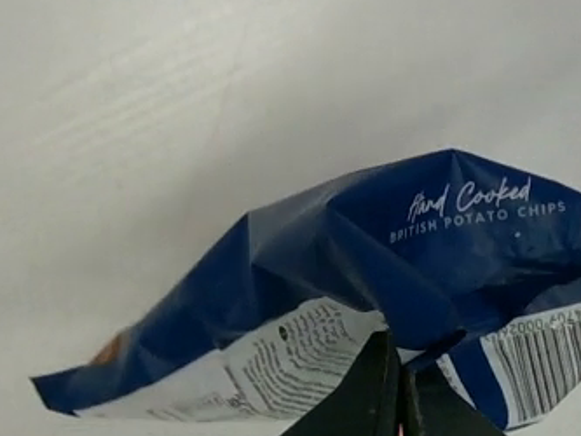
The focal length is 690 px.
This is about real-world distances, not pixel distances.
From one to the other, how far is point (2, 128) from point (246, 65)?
0.335ft

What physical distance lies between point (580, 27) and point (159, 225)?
0.741ft

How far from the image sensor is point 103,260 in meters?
0.312

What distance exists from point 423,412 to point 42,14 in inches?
10.26

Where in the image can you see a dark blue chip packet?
(409, 252)

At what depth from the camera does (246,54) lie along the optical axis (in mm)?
311

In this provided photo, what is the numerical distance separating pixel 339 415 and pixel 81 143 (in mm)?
238

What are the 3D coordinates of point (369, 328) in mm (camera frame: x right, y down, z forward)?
(17, 24, 148)

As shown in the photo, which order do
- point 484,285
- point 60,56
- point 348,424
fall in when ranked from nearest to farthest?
point 348,424, point 484,285, point 60,56

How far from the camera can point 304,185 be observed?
320 millimetres

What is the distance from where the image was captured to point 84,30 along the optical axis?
30.2cm

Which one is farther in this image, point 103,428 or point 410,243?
point 103,428

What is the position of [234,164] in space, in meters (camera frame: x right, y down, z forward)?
(-0.024, -0.023, 0.315)

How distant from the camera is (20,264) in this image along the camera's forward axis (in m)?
0.307

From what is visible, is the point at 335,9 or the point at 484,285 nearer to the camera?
the point at 484,285

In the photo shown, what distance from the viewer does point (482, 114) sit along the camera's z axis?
1.078 ft

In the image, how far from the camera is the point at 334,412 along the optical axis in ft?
0.318

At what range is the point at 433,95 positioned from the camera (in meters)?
0.324
